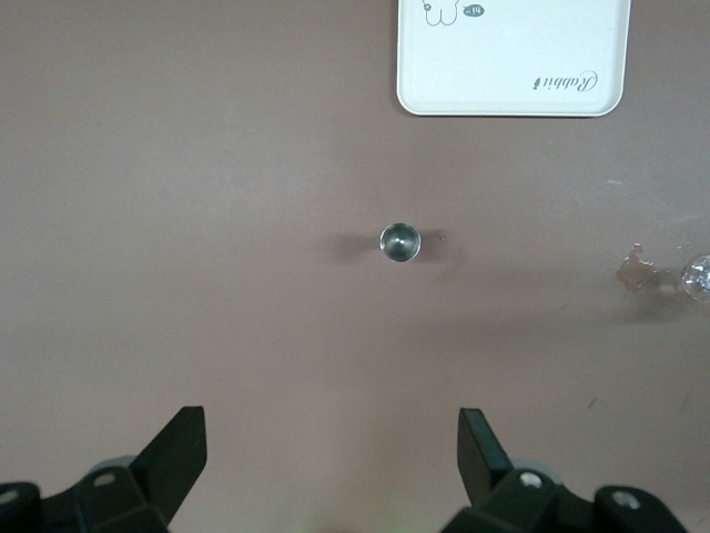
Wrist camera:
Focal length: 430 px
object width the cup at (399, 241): 6 cm
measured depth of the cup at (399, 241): 60 cm
